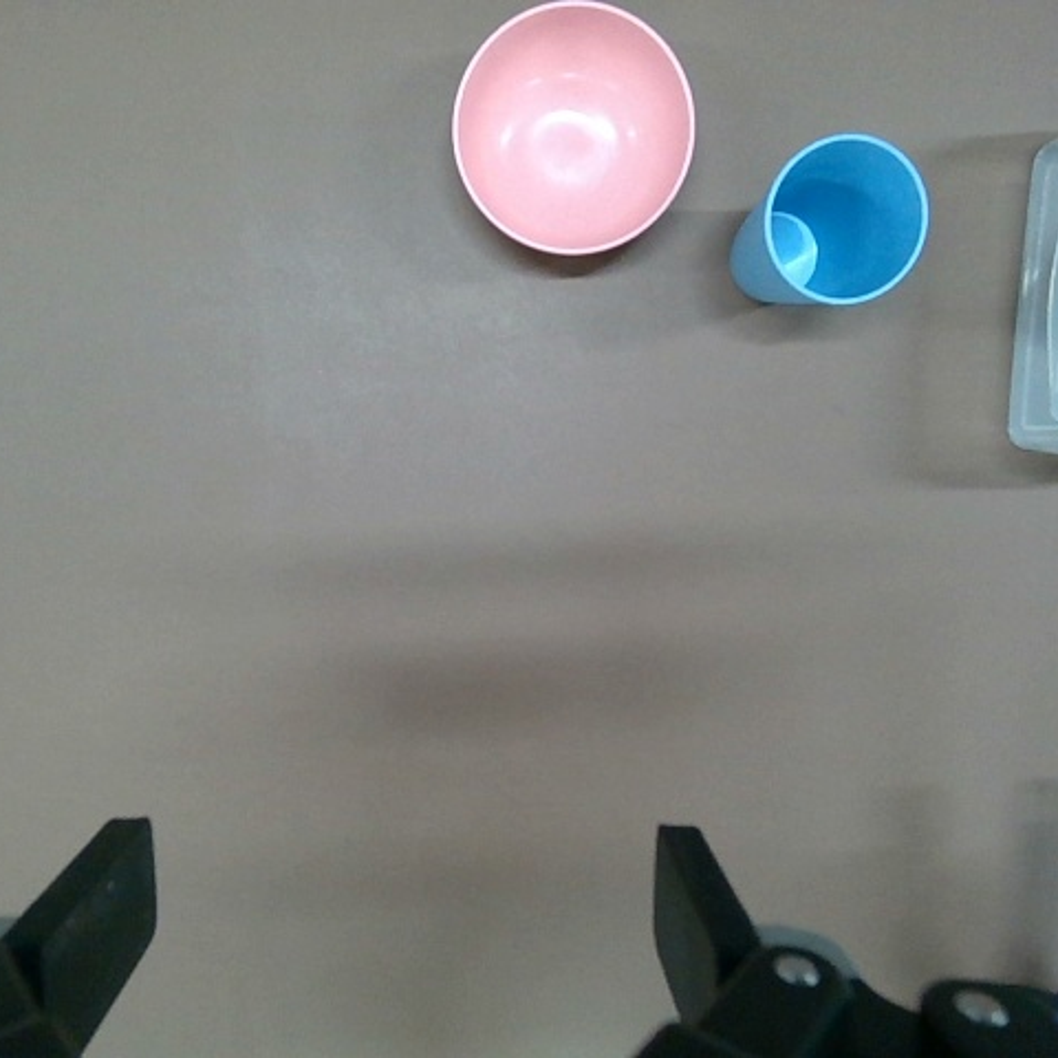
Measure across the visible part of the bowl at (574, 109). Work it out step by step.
True span ≈ 13.5 cm
Opposite edges: (484, 216), (661, 39)
Apparent span = √((661 − 484)² + (216 − 39)²) = 250 px
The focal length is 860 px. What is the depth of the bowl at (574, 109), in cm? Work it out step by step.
Depth = focal length × true span ÷ apparent span = 860 × 13.5 ÷ 250 = 46.4 cm
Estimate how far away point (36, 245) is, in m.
0.533
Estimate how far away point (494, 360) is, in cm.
54.2
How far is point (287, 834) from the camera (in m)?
0.586
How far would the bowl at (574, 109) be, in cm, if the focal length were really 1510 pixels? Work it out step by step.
Depth = focal length × true span ÷ apparent span = 1510 × 13.5 ÷ 250 = 81.5 cm
